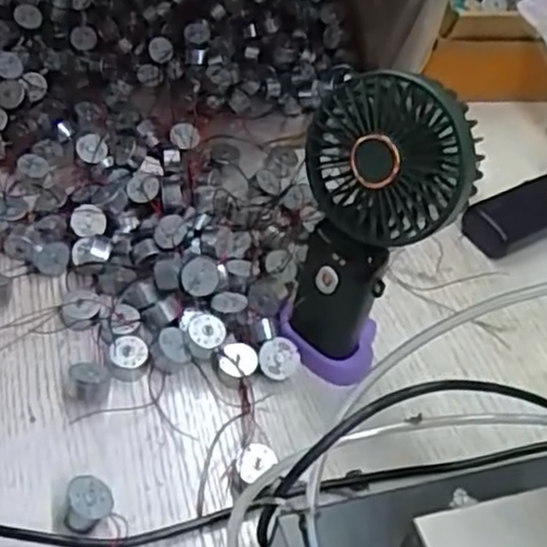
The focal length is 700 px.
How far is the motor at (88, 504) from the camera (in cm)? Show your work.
Edges: (87, 474), (87, 534)
Actual size ≈ 2.9 cm
Apparent size = 534 − 474 = 60 px
Distance = focal length × actual size ÷ apparent size = 700 × 2.9 ÷ 60 = 33.8 cm
